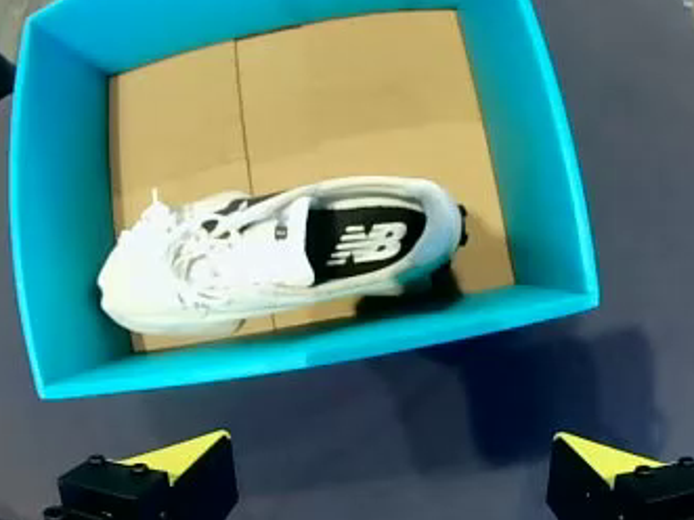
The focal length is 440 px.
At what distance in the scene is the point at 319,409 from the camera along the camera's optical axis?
0.37 m

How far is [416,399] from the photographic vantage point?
0.36m

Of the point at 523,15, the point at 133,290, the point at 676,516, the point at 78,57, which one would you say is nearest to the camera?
the point at 676,516

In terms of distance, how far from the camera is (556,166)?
0.24 m

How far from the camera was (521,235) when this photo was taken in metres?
0.33

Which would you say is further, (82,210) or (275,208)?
(82,210)

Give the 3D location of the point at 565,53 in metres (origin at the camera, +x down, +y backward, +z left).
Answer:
(-0.209, -0.363, -0.209)

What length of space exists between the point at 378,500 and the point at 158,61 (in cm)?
47.4

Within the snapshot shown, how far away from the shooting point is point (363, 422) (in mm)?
368

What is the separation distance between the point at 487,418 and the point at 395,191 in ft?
0.73

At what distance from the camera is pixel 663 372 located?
0.35m

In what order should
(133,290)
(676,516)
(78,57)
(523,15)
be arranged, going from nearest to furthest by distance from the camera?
(676,516) < (523,15) < (133,290) < (78,57)

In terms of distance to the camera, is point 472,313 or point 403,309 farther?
point 403,309

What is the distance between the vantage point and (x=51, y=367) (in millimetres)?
258

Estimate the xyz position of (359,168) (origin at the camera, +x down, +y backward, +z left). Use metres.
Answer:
(-0.078, -0.371, -0.010)

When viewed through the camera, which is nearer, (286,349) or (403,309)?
(286,349)

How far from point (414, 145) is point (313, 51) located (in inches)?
5.13

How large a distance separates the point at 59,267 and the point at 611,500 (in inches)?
14.18

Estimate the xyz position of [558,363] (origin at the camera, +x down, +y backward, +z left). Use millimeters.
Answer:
(93, -358, -190)

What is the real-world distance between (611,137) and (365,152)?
0.24m

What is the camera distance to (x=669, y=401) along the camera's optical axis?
34.8 centimetres

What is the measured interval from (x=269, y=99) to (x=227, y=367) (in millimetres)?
248

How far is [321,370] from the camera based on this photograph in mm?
371
